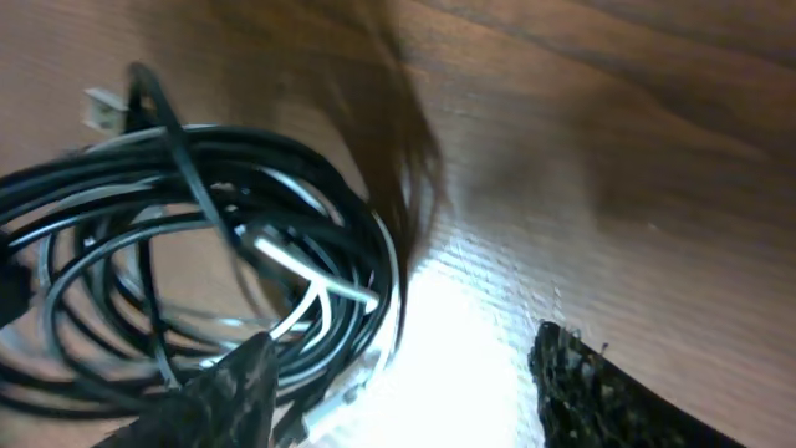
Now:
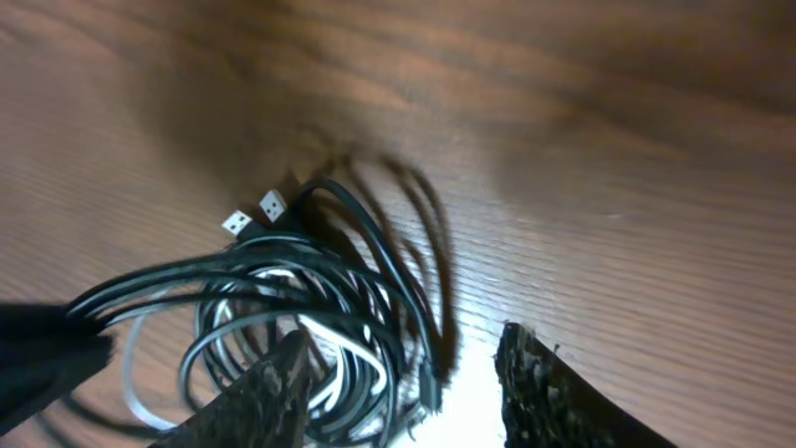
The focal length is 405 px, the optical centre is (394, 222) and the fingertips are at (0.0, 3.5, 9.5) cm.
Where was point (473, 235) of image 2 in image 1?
[471, 232]
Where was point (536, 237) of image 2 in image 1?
[547, 241]
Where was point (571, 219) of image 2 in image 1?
[594, 225]
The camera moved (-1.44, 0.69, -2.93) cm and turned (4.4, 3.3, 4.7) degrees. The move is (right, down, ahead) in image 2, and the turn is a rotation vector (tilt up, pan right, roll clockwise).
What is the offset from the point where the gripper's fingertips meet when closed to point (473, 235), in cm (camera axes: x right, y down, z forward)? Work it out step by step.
Same point in image 1: (471, 232)
Lens distortion: small
Without the rotation = (471, 232) rotated by (-4.4, -3.3, -4.7) degrees = (449, 258)
Parallax in x = 449 - 473 = -24 px
Pixels from centre = 449 - 394 = 55 px
Depth = (focal length × move right - pixels from centre × move ahead) / parallax = (405 × (-1.44) - 55 × (-2.93)) / (-24) = (-583.2 - (-161.15)) / (-24) = -422.05 / (-24) = 17.6 cm
Right of the camera = (x - centre x) × depth / focal length = (473 - 394) × 17.6 / 405 = 3.4 cm
Down from the camera = (y - centre y) × depth / focal length = (235 - 222) × 17.6 / 405 = 0.6 cm
Offset = (right, down, depth) - fingertips = (3.4, 0.6, 17.6) - (0.0, 3.5, 9.5) = (3.4, -2.9, 8.1) cm
If I closed now, would that point be between the fingertips? no
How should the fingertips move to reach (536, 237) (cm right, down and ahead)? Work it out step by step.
Same point in image 1: (547, 241)
Lens distortion: small
Without the rotation = (547, 241) rotated by (-4.4, -3.3, -4.7) degrees = (524, 260)
Parallax in y = 260 - 237 = 23 px
Pixels from centre = 260 - 222 = 38 px
Depth = (focal length × move down - pixels from centre × move ahead) / parallax = (405 × 0.69 - 38 × (-2.93)) / 23 = (279.45 - (-111.34)) / 23 = 390.79 / 23 = 17.0 cm
Right of the camera = (x - centre x) × depth / focal length = (536 - 394) × 17.0 / 405 = 6.0 cm
Down from the camera = (y - centre y) × depth / focal length = (237 - 222) × 17.0 / 405 = 0.6 cm
Offset = (right, down, depth) - fingertips = (6.0, 0.6, 17.0) - (0.0, 3.5, 9.5) = (6.0, -2.9, 7.5) cm
If I closed now, would that point be between the fingertips? no
